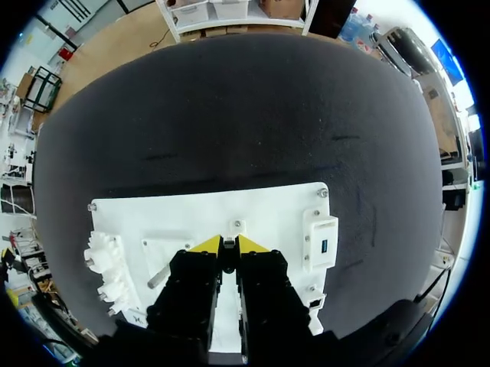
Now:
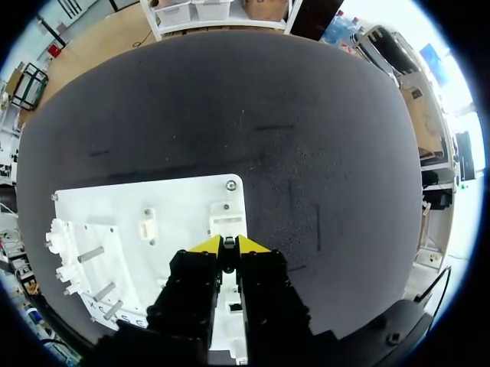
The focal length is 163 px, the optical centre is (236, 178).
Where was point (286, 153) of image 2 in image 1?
[356, 162]
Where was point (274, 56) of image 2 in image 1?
[334, 66]
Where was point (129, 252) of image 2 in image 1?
hidden
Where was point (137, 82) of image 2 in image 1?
[200, 77]
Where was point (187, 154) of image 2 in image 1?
[276, 161]
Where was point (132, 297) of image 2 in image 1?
hidden
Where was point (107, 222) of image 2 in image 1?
[176, 235]
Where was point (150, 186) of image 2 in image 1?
[239, 196]
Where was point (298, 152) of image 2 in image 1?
[363, 161]
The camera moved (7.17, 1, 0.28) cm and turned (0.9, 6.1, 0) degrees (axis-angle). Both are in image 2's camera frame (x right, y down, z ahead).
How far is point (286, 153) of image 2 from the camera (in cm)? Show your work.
Match in image 1: (356, 162)
Lens distortion: too large to triangulate
Estimated depth ≈ 16.5 cm
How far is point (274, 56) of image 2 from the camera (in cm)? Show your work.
Match in image 1: (334, 66)
Lens distortion: too large to triangulate
Estimated depth ≈ 17.4 cm
